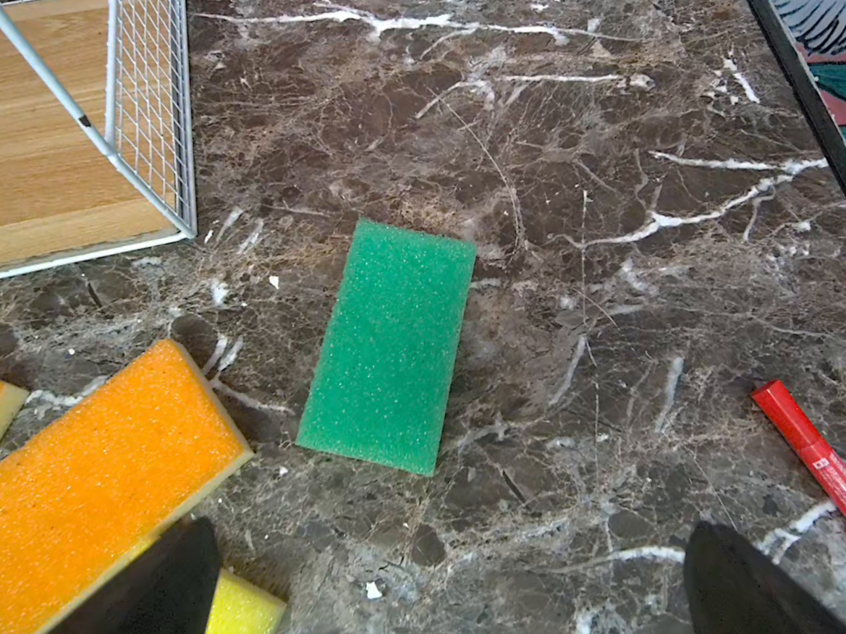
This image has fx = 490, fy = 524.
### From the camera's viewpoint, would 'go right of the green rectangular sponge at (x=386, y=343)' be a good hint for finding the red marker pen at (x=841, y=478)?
yes

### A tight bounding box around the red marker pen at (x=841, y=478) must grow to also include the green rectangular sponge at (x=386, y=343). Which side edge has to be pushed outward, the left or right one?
left

